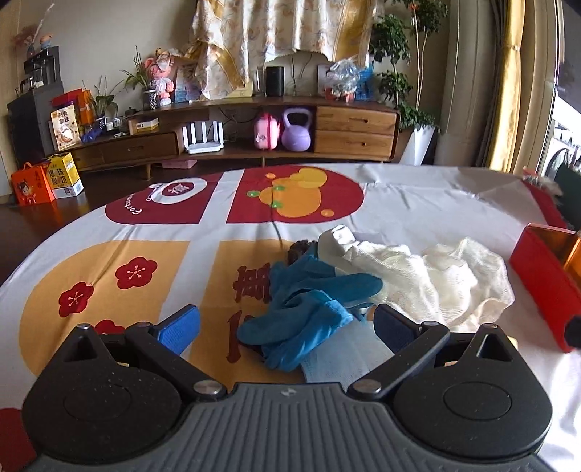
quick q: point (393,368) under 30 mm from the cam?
nope
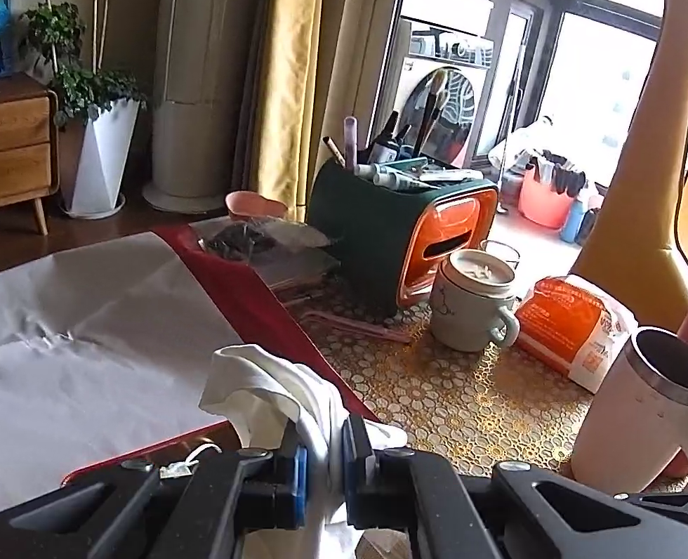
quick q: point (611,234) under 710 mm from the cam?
nope
